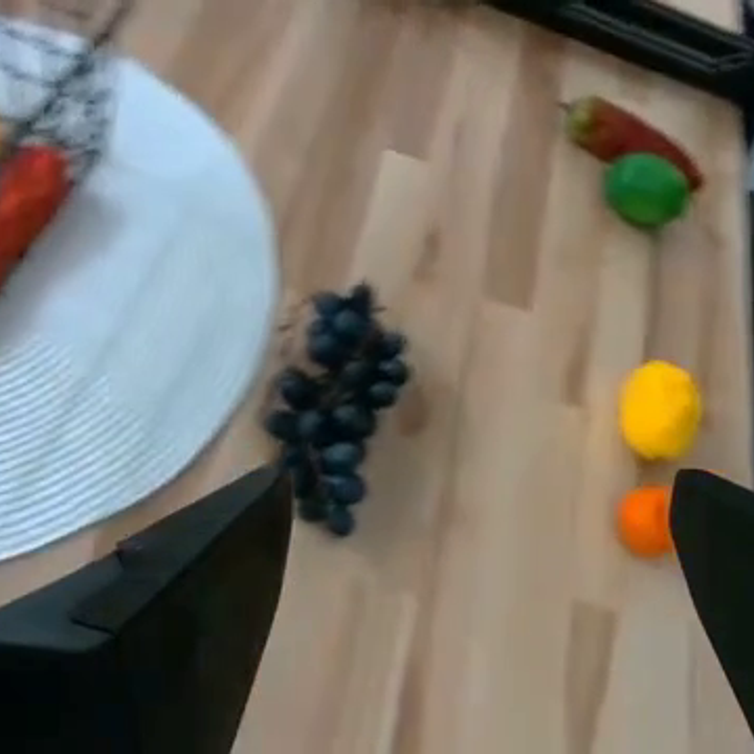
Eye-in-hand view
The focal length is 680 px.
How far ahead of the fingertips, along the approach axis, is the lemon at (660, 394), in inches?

12.4

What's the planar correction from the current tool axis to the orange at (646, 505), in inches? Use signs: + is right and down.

[4.7, 6.3]

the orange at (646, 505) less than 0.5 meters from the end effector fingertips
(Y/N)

Y

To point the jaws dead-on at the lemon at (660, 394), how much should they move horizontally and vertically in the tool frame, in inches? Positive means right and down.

[5.4, 4.0]

